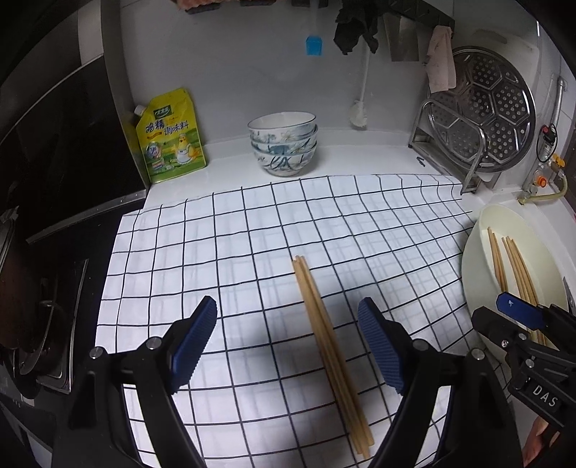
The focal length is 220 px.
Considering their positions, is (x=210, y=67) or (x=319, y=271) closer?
(x=319, y=271)

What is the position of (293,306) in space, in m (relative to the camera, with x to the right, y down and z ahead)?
(0.006, 0.072, 0.238)

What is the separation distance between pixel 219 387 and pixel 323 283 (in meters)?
0.167

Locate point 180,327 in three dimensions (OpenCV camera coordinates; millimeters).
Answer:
(-46, 37, 82)

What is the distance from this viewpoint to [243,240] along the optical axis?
0.964ft

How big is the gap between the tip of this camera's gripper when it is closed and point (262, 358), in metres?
0.111

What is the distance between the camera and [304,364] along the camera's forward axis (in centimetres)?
19.7

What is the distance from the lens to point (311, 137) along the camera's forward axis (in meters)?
0.326

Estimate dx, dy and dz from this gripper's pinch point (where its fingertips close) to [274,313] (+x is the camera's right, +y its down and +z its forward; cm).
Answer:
(-1.4, 4.4, 10.2)

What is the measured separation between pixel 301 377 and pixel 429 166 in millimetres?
556

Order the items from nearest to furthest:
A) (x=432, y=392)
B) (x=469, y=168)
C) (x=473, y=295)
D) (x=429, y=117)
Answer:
(x=432, y=392), (x=473, y=295), (x=469, y=168), (x=429, y=117)

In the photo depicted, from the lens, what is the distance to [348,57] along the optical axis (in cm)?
32.4

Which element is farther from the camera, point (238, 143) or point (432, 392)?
point (238, 143)

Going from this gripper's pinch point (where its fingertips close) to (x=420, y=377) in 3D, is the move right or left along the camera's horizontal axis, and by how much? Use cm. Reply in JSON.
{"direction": "right", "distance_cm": 4.4}

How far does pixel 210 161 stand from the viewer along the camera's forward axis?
0.433m

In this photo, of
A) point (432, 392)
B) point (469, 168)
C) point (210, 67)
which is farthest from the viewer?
point (469, 168)

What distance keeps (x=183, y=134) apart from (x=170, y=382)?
0.428 metres

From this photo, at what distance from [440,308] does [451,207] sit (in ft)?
0.796

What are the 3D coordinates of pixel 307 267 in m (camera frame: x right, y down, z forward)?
(0.024, 0.032, 0.266)

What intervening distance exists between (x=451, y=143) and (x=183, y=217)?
591 millimetres

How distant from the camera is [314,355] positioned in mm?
203

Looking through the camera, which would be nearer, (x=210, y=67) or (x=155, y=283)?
(x=155, y=283)

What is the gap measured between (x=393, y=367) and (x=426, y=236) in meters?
0.307

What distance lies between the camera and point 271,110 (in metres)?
0.396

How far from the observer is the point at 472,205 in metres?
0.369

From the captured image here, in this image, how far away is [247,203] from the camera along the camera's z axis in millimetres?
329

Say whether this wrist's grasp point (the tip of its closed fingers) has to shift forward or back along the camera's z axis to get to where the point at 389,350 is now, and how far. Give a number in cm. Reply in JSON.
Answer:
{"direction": "back", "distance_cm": 5.8}
